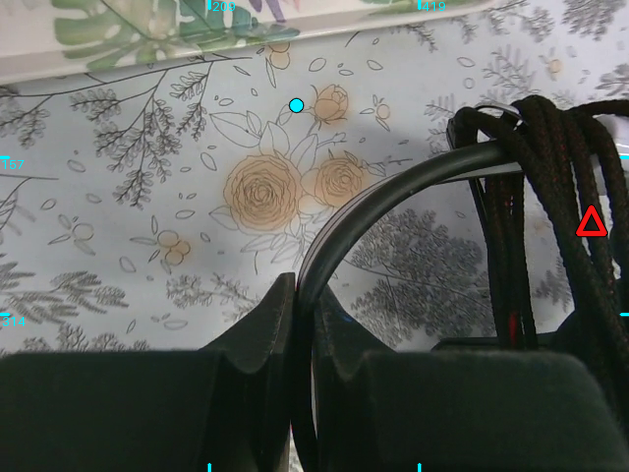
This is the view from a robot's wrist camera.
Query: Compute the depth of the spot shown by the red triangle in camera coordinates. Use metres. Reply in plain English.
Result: 0.103m or so.
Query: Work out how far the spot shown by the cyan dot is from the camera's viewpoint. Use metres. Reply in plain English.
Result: Estimated at 0.189m.
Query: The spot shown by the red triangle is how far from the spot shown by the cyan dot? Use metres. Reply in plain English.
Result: Roughly 0.134m in a straight line.
